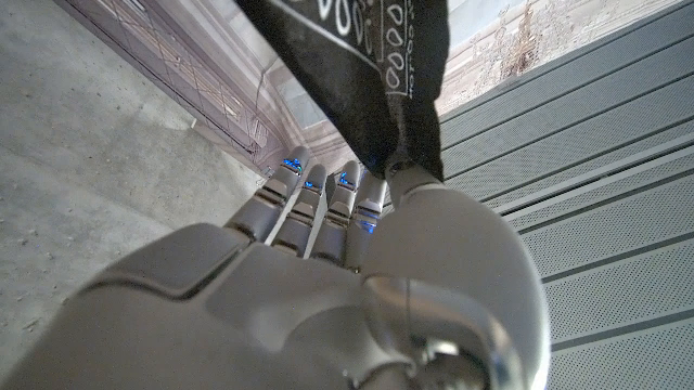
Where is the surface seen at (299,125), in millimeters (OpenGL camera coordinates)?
(-131, 184, -611)

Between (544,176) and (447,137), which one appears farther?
(447,137)

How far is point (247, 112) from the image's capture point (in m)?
0.60

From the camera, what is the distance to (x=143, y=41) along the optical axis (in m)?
0.44

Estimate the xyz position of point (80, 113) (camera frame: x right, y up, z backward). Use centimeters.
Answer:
(-50.4, 15.5, -44.9)

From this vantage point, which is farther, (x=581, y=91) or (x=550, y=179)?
(x=581, y=91)

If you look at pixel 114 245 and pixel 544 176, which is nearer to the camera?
pixel 114 245

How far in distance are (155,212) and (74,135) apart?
0.562ft

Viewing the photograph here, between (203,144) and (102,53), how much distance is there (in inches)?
10.12

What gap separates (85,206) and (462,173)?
1404mm

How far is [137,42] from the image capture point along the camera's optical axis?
0.44m

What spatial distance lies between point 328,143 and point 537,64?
1.746ft

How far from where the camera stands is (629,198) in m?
0.94

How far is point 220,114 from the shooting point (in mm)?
581

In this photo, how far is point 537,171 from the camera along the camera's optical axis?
115.2 centimetres

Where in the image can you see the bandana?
(363, 65)

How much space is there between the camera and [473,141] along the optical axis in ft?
4.58

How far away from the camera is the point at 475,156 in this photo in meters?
1.34
